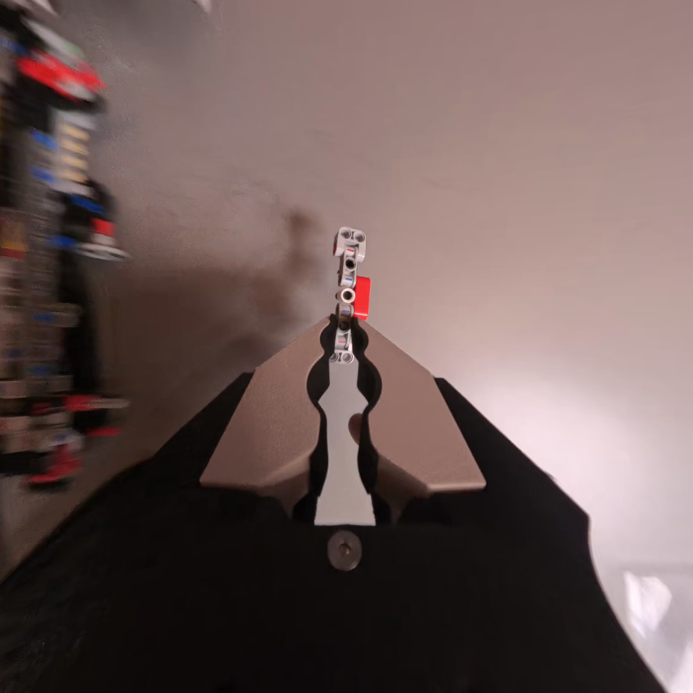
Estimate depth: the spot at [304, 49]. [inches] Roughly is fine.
7

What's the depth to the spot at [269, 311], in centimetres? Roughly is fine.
19

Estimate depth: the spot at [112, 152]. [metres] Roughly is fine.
0.18

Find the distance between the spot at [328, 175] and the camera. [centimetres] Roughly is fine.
19

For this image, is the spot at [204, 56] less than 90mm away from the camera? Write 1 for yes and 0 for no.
0

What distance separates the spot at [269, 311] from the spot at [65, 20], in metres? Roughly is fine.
0.21

